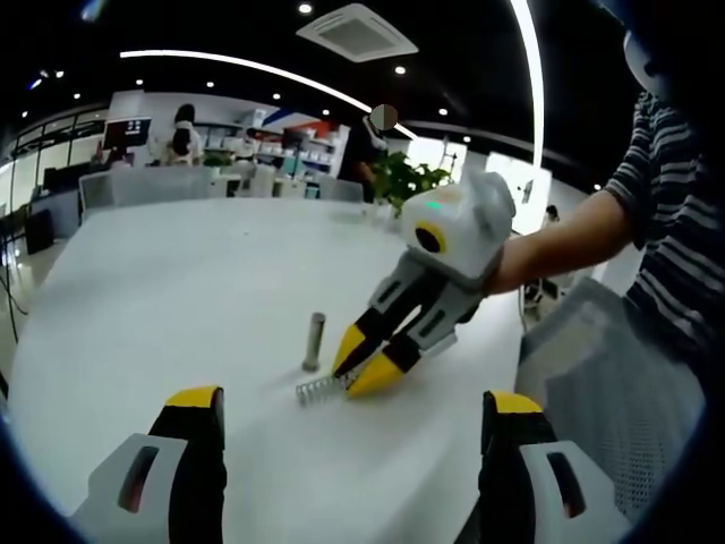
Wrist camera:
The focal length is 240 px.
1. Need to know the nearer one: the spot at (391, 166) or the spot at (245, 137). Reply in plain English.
The nearer one is the spot at (391, 166).
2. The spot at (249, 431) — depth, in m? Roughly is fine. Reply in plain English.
0.13 metres, roughly.
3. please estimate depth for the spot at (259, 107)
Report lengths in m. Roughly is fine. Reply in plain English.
I'd say 3.64 metres.
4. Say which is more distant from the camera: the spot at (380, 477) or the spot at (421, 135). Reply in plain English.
The spot at (421, 135), I'd say.
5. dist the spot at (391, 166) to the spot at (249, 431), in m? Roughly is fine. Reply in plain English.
Looks like 0.96 metres.
